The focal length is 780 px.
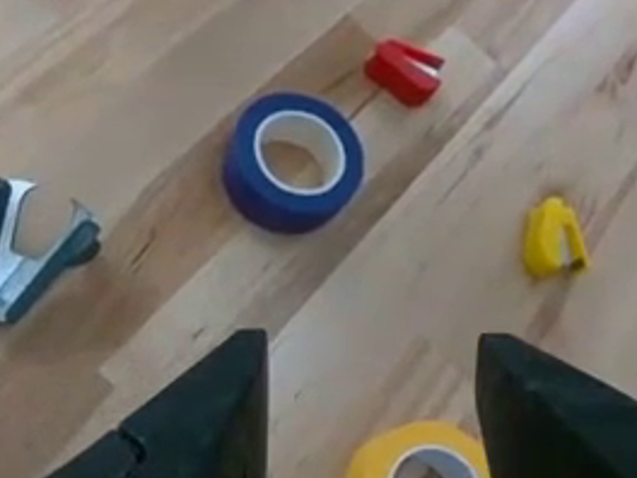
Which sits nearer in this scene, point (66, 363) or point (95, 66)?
point (66, 363)

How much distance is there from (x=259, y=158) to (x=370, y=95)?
0.099m

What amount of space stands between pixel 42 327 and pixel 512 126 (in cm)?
28.2

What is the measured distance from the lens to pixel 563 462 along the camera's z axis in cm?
7.7

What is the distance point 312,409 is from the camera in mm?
346

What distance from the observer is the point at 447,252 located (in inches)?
15.89

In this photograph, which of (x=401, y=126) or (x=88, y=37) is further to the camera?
(x=401, y=126)

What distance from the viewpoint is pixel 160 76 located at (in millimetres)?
386

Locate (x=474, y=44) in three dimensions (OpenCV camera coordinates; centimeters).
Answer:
(9.3, -11.7, 47.1)

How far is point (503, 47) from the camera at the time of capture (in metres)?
0.480

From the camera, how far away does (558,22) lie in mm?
506

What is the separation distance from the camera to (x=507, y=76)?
0.470 m

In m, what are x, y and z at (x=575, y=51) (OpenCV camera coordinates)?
(0.163, -0.119, 0.500)

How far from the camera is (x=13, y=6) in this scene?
373mm

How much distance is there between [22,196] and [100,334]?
6.5cm

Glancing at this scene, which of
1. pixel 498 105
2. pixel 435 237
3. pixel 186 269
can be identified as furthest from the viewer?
pixel 498 105

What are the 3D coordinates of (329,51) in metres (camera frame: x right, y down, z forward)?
(0.006, -0.103, 0.431)

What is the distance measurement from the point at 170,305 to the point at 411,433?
11.7 cm

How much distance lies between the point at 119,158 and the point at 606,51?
12.91 inches

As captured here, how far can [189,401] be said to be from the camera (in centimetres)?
7.9

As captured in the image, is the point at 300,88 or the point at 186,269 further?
the point at 300,88

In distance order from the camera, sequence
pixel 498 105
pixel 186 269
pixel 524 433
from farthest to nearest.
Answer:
1. pixel 498 105
2. pixel 186 269
3. pixel 524 433

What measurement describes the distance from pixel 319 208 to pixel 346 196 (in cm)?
1.6
